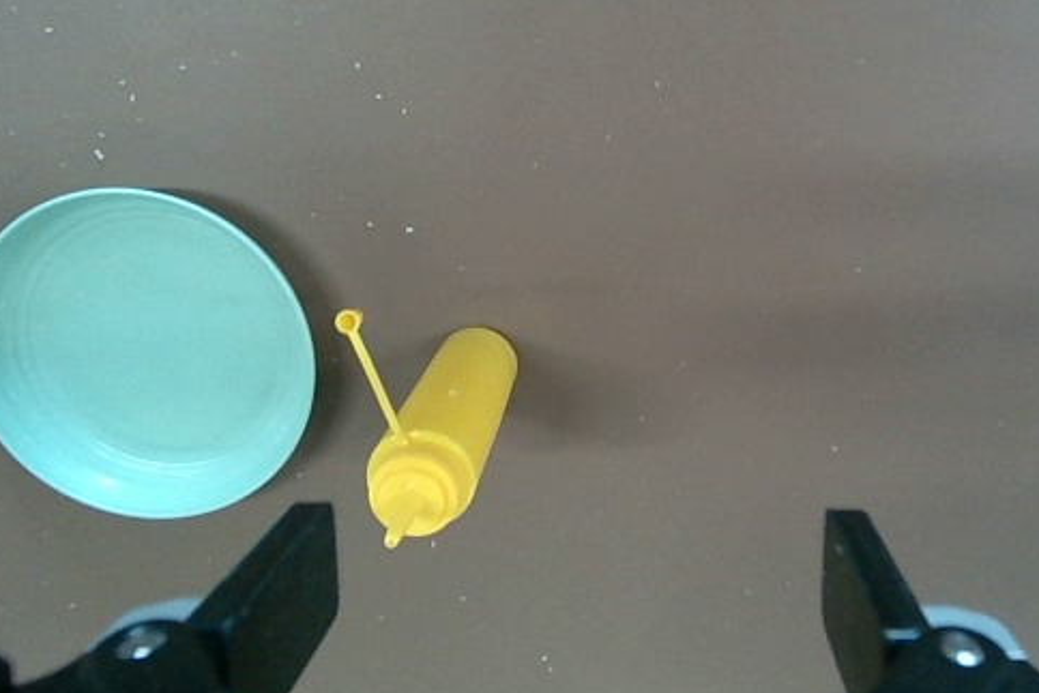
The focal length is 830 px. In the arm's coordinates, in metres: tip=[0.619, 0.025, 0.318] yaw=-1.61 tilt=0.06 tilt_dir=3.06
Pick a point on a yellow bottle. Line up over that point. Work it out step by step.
Yellow bottle: pixel (426, 466)
Going straight down, the gripper lands at: (620, 228)
Gap right in the picture ≈ -0.079 m
Gap up in the picture ≈ -0.073 m
Picture right, in the arm's axes = (cos(yaw), sin(yaw)) = (cos(-1.61), sin(-1.61)) = (-0.039, -0.999)
Picture up, in the arm's axes = (-sin(yaw), cos(yaw)) = (0.999, -0.039)
Move = gap right × picture right + gap up × picture up = -0.079 × (-0.039, -0.999) + (-0.073) × (0.999, -0.039) = (-0.070, 0.082) m
Target = tip + move = (0.619, 0.025) + (-0.070, 0.082) = (0.549, 0.107) m
Length of the move = √((-0.070)² + 0.082²) = 0.108 m
Lined up already (within 0.02 m)? 0.108 ≥ 0.02, so no
